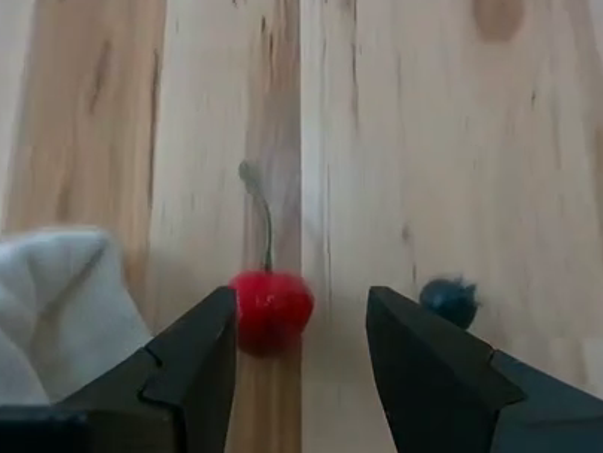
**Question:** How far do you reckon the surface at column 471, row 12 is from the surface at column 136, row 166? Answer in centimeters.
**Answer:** 11.8 cm.

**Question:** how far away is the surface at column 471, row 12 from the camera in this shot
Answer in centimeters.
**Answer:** 16.0 cm.

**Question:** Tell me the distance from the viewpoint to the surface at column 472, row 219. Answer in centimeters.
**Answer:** 14.3 cm.

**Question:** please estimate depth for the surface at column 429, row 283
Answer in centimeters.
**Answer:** 13.3 cm.

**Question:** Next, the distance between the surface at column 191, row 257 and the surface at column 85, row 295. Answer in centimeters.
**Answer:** 3.0 cm.

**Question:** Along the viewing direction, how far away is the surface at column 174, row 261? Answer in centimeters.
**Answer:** 13.4 cm.

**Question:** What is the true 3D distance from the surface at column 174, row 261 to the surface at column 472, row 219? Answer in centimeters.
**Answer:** 8.6 cm.

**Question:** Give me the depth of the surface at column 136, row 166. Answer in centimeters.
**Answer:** 14.0 cm.

